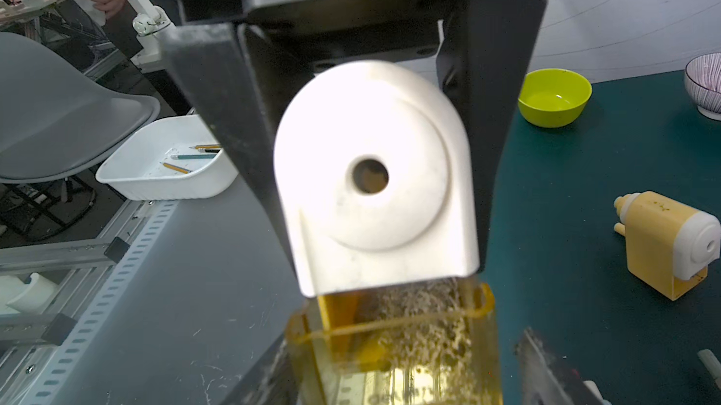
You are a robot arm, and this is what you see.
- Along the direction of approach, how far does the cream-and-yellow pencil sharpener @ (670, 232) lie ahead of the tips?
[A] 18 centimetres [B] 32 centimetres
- A
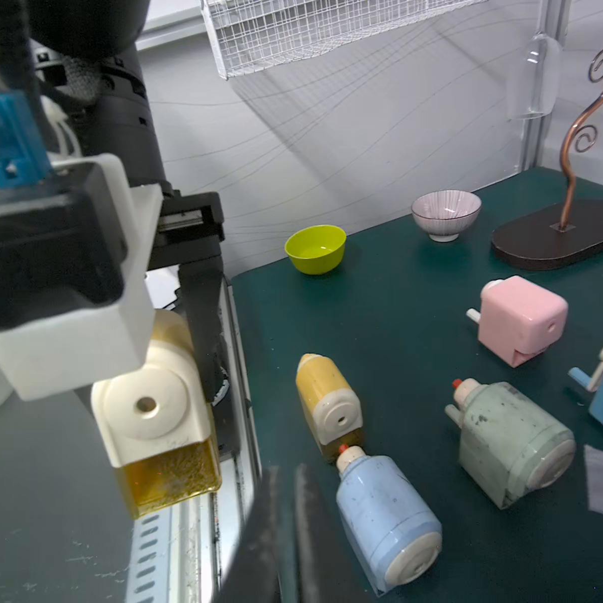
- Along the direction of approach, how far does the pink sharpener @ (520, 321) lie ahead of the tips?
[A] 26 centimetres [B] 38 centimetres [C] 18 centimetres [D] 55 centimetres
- A
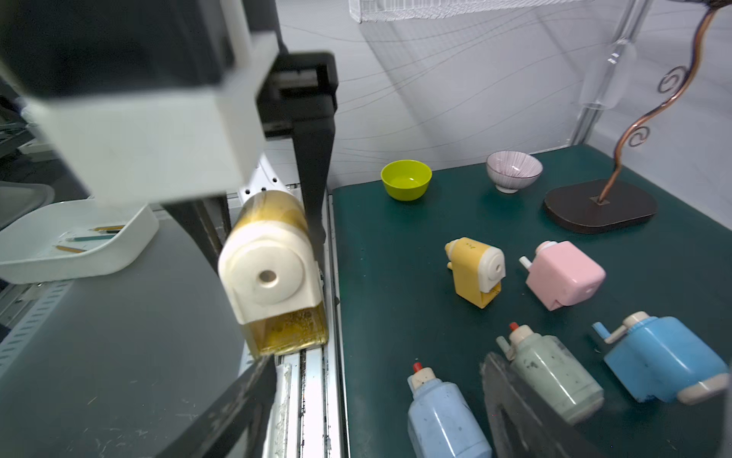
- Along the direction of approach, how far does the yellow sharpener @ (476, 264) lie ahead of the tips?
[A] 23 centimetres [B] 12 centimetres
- A
